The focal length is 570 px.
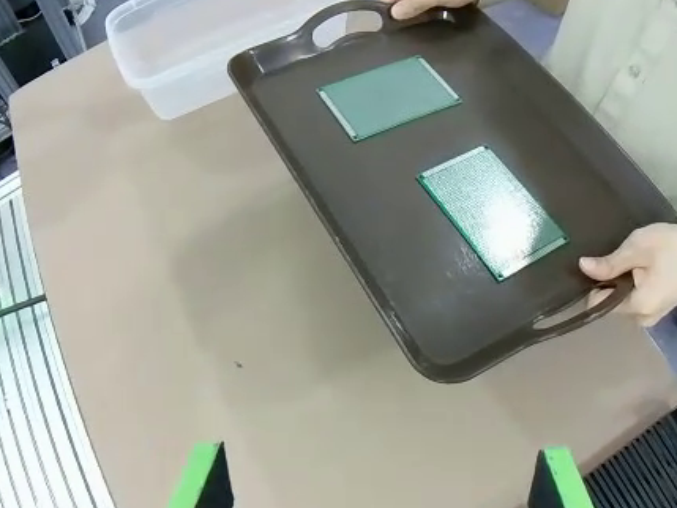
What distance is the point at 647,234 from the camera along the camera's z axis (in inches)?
15.75

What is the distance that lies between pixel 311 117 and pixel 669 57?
0.346 metres

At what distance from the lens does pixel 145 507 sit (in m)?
0.521

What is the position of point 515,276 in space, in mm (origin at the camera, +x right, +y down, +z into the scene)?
(139, 17, 432)

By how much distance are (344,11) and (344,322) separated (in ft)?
1.101

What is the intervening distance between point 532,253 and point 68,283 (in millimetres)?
535

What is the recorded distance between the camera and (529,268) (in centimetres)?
43.6

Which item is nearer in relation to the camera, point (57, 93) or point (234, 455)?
point (234, 455)

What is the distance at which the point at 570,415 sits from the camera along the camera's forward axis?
535 mm

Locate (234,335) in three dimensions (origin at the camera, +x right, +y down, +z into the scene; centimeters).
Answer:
(-11.4, 8.7, 60.3)

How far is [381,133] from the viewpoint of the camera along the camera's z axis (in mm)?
513

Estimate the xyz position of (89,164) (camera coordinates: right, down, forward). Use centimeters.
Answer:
(-34.7, -12.8, 73.2)

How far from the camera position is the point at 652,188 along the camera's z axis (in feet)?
1.504

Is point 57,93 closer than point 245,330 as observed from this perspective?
No

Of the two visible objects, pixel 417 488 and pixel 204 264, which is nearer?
pixel 417 488

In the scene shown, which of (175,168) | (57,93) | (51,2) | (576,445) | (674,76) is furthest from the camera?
(51,2)

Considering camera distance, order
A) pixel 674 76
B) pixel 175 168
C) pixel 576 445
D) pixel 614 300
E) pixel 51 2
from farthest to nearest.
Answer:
pixel 51 2
pixel 175 168
pixel 576 445
pixel 674 76
pixel 614 300

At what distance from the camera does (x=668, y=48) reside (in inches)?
17.40

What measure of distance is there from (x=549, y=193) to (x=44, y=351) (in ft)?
2.333

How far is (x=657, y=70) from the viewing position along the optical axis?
46.4 cm

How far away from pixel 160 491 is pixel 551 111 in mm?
553

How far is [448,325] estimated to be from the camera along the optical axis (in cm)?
41.1

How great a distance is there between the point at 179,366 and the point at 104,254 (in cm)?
18.4
